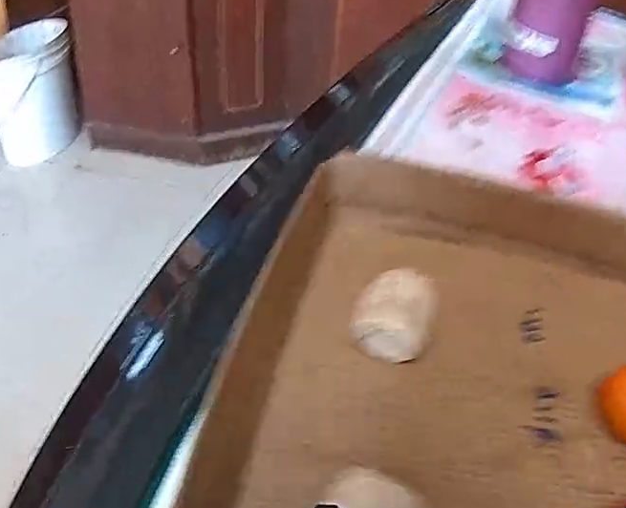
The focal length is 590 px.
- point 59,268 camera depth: 136.6 centimeters.
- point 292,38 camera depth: 145.3 centimeters.
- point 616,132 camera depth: 38.0 centimeters.
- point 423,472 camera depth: 19.0 centimeters.
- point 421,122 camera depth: 36.4 centimeters.
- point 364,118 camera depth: 35.9 centimeters.
